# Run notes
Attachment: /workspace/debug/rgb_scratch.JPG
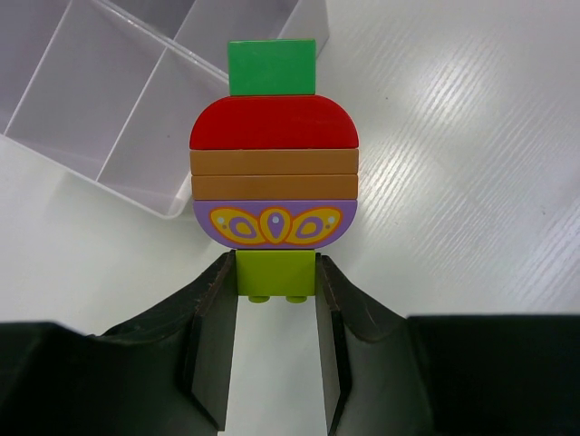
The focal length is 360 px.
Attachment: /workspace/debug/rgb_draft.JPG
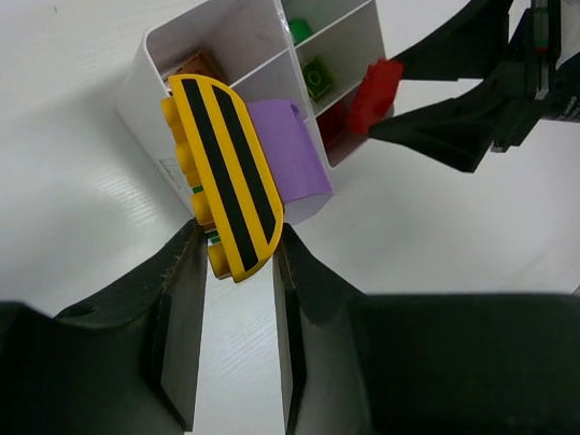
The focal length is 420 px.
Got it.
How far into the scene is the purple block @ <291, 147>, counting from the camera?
around 12.3 cm
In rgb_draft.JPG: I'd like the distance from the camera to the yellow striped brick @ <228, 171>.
around 11.7 cm
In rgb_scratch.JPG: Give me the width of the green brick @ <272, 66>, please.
around 1.9 cm
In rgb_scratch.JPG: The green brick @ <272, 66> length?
around 3.1 cm
